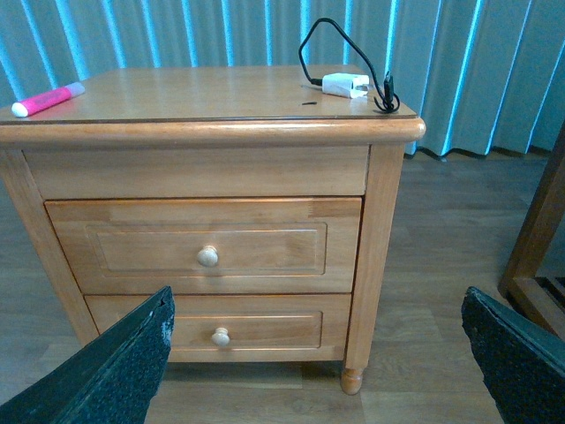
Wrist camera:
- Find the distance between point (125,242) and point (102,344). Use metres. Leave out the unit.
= 0.39
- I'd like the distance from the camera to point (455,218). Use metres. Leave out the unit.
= 1.11
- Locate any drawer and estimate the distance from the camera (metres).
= (209,246), 0.44 metres
